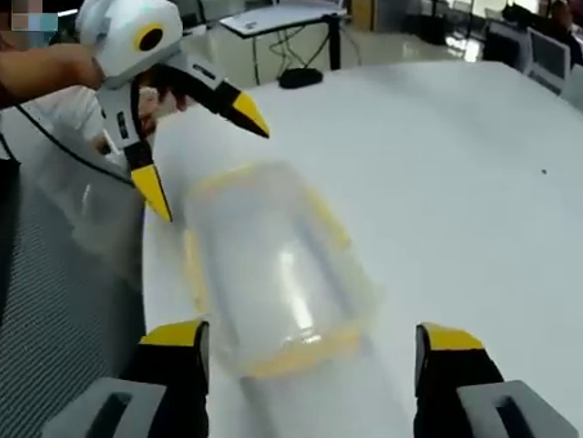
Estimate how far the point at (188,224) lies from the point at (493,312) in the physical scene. 0.335 meters
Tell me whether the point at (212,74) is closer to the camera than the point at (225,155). yes
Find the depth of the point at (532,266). 0.207 meters
